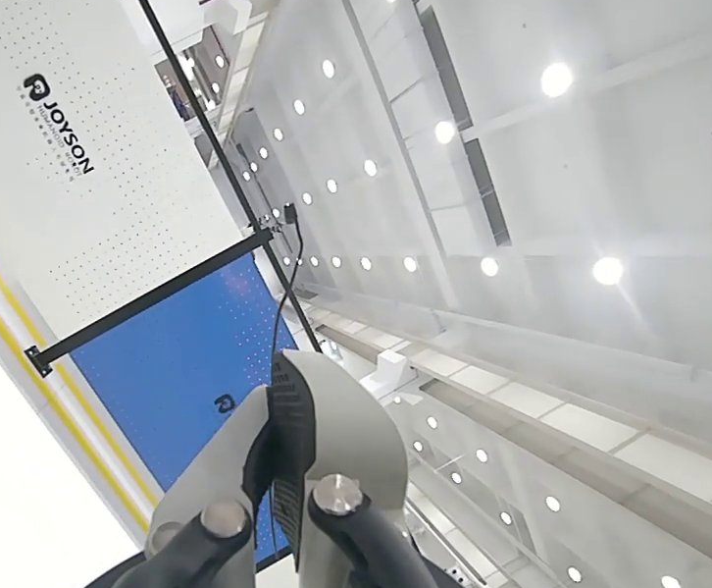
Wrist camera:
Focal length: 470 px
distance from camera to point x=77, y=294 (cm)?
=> 138.6 cm
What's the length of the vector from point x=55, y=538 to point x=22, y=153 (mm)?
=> 1280 mm
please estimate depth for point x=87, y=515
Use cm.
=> 39.8 cm
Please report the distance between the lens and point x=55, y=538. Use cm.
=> 33.0 cm
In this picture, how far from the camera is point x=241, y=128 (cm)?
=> 700.6 cm
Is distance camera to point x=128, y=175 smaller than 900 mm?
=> no
